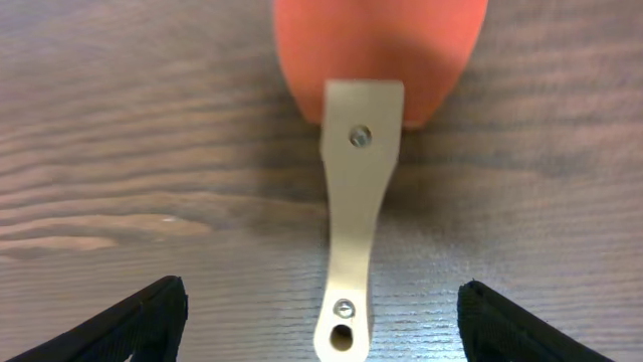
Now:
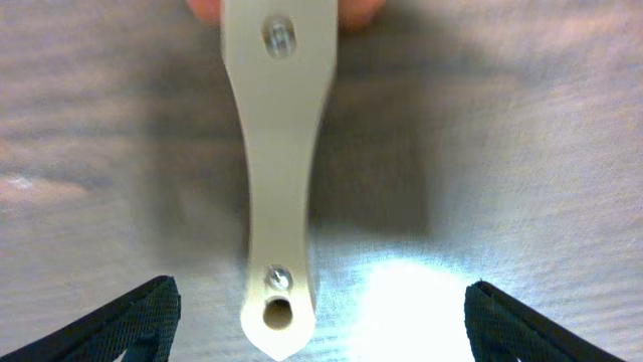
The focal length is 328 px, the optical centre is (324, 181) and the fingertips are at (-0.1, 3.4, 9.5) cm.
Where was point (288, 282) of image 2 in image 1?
[352, 312]
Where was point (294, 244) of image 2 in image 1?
[359, 284]
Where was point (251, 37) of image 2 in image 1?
[342, 138]
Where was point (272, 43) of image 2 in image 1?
[355, 142]
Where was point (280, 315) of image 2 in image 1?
[345, 340]
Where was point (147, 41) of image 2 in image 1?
[267, 132]
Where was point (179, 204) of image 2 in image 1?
[275, 247]
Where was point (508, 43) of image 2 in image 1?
[531, 145]
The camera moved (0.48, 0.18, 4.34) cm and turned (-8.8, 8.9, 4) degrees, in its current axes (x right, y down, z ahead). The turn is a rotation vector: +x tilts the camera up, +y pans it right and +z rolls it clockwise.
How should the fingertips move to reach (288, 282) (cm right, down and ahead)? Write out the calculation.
Same point in image 1: (352, 312)
Lens distortion: small
With the camera's turn undone = (352, 312) rotated by (8.8, -8.9, -4) degrees = (308, 256)
Disparity in y = 256 - 282 = -26 px
Pixels from centre = 256 - 181 = 75 px
Depth = (focal length * move down - pixels from centre * move ahead) / disparity = (328 * 0.18 - 75 * 4.34) / (-26) = (59.04 - 325.5) / (-26) = -266.46 / (-26) = 10.2 cm
Right of the camera = (x - centre x) * depth / focal length = (288 - 324) * 10.2 / 328 = -1.1 cm
Down from the camera = (y - centre y) * depth / focal length = (282 - 181) * 10.2 / 328 = 3.1 cm
Offset = (right, down, depth) - fingertips = (-1.1, 3.1, 10.2) - (-0.1, 3.4, 9.5) = (-1.0, -0.3, 0.7) cm
Is that point where the fingertips would close? maybe
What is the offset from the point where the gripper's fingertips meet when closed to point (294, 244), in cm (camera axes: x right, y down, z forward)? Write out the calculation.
Same point in image 1: (359, 284)
Lens distortion: small
With the camera's turn undone = (359, 284) rotated by (8.8, -8.9, -4) degrees = (313, 230)
Disparity in x = 313 - 294 = 19 px
Pixels from centre = 313 - 324 = -11 px
Depth = (focal length * move right - pixels from centre * move ahead) / disparity = (328 * 0.48 - (-11) * 4.34) / 19 = (157.44 - (-47.74)) / 19 = 205.18 / 19 = 10.8 cm
Right of the camera = (x - centre x) * depth / focal length = (294 - 324) * 10.8 / 328 = -1.0 cm
Down from the camera = (y - centre y) * depth / focal length = (244 - 181) * 10.8 / 328 = 2.1 cm
Offset = (right, down, depth) - fingertips = (-1.0, 2.1, 10.8) - (-0.1, 3.4, 9.5) = (-0.9, -1.3, 1.3) cm
Is that point where the fingertips would close? no
